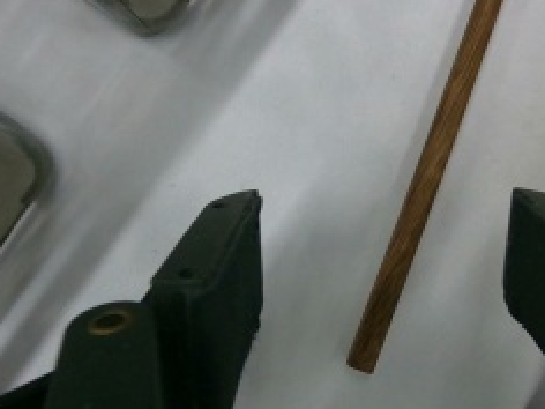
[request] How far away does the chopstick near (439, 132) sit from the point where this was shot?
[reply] It's 12.5 centimetres away.
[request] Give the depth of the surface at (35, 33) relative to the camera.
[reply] 13.9 centimetres or so.
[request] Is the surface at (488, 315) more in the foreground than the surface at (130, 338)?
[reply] no
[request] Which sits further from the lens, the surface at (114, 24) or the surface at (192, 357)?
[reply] The surface at (114, 24) lies farther out.
